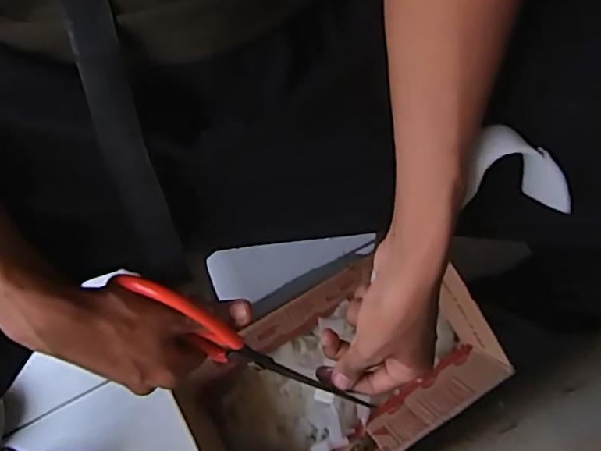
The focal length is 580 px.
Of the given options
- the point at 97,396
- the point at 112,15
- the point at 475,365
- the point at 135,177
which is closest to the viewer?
the point at 112,15

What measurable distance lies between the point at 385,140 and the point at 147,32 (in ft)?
0.49

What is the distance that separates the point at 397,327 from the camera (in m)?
0.37

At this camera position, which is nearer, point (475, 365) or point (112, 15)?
point (112, 15)

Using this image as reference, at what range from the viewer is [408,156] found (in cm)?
34.0

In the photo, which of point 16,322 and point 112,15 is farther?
point 16,322

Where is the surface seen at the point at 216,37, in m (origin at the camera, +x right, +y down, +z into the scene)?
(-0.045, -0.102, 0.308)

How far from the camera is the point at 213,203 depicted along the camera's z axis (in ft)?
1.12

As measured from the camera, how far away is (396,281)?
361mm

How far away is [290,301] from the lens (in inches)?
23.20

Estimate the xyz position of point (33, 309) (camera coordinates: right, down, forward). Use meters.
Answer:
(-0.153, 0.048, 0.331)

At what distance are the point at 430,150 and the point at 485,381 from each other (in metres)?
0.34

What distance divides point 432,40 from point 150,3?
0.477 ft

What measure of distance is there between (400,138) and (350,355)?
6.27 inches

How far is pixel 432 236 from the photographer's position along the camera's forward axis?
339mm

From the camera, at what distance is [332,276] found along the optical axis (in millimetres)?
596

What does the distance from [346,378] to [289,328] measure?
20.2 cm

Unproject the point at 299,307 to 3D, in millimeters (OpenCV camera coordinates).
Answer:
(-1, 85, 602)

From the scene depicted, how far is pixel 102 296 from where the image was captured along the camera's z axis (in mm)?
355

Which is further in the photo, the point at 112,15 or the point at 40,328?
the point at 40,328

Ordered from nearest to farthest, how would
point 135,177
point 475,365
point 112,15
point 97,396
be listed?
1. point 112,15
2. point 135,177
3. point 475,365
4. point 97,396

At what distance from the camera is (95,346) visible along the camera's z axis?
0.36m

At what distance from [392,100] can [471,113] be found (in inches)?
1.88
